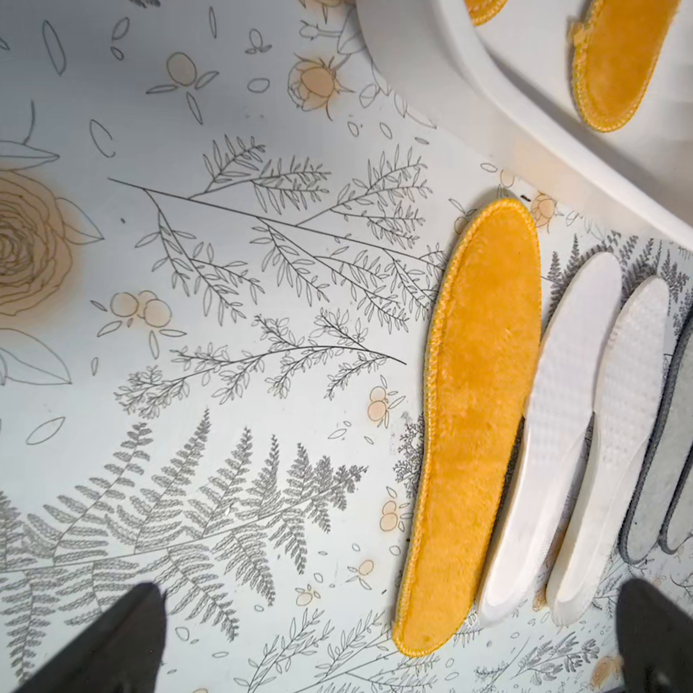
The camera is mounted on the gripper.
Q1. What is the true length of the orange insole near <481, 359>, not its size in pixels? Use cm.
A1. Estimated 24.0 cm.

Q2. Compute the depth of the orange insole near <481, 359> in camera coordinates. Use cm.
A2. Somewhere near 24.4 cm.

